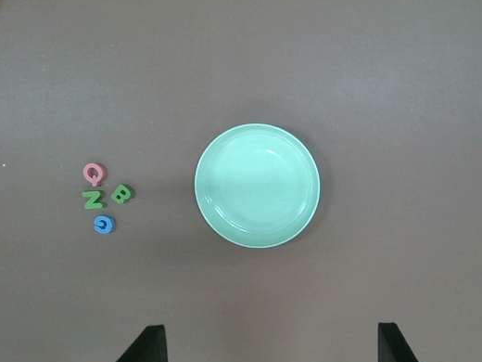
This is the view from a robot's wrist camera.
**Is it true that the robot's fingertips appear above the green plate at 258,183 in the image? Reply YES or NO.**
NO

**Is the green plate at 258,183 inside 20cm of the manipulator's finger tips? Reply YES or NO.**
NO

